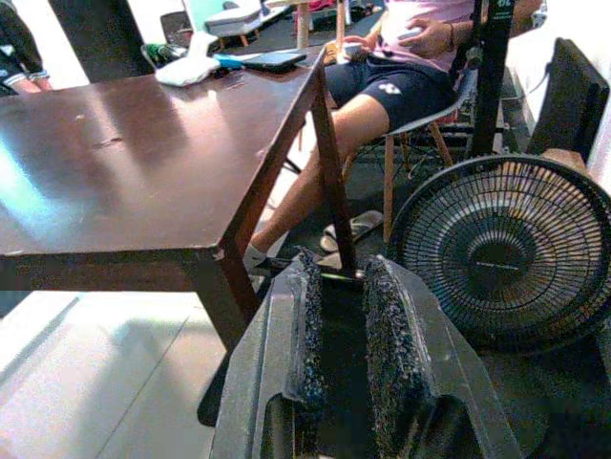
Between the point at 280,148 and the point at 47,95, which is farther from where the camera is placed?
the point at 47,95

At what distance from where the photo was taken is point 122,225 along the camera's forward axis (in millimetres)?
399

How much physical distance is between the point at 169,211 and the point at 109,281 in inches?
3.80

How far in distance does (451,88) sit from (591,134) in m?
0.347

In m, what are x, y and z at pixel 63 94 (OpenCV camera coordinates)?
(-0.615, -0.328, 0.969)

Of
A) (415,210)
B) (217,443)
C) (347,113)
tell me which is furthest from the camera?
(347,113)

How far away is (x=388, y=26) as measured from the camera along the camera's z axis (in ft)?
3.542

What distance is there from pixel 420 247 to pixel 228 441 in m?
0.570

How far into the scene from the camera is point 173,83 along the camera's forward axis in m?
0.817

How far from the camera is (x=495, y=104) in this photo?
0.949 m

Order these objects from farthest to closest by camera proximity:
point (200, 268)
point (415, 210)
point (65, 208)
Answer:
1. point (415, 210)
2. point (65, 208)
3. point (200, 268)

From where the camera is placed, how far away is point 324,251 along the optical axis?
128.6cm

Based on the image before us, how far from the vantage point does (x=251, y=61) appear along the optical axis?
0.797 metres

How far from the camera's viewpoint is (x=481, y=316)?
2.027ft

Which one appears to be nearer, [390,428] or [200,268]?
[390,428]

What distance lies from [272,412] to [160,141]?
57.5cm

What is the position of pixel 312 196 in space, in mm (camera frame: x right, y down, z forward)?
(15, -78, 1087)

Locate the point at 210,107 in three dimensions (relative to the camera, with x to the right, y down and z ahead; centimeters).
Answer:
(-16.4, -19.8, 65.4)

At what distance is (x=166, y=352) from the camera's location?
1094mm

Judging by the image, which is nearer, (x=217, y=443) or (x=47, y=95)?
(x=217, y=443)

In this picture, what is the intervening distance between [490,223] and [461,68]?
0.627 meters

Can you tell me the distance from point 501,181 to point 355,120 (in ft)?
1.658

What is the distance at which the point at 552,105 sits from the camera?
1163mm
